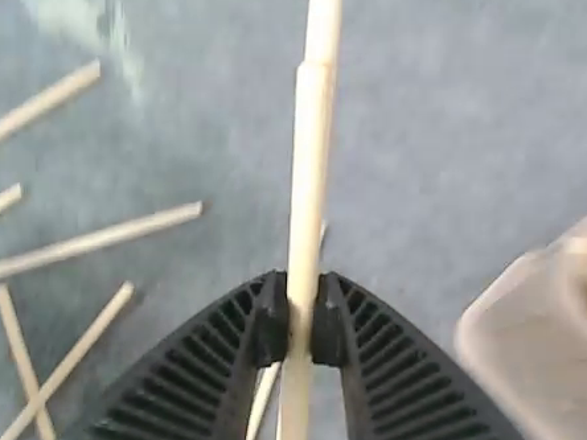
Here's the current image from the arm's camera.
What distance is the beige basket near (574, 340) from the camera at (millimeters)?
172mm
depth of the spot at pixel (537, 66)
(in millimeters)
340mm
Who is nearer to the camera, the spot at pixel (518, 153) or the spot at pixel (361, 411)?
the spot at pixel (361, 411)
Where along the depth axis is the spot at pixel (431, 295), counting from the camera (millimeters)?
308mm
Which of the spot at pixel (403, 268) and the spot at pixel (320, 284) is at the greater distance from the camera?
the spot at pixel (403, 268)
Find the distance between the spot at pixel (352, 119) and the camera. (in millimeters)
339mm
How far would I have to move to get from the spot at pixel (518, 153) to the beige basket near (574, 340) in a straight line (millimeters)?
175mm
